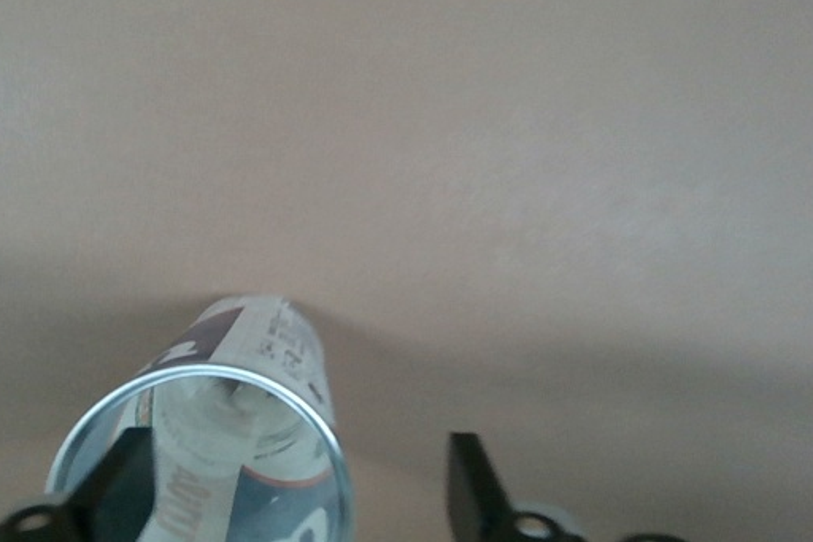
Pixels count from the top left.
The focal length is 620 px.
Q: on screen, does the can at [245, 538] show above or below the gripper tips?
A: below
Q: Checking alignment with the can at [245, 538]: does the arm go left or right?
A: left
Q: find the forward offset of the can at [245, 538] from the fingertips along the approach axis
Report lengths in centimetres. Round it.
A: 4 cm
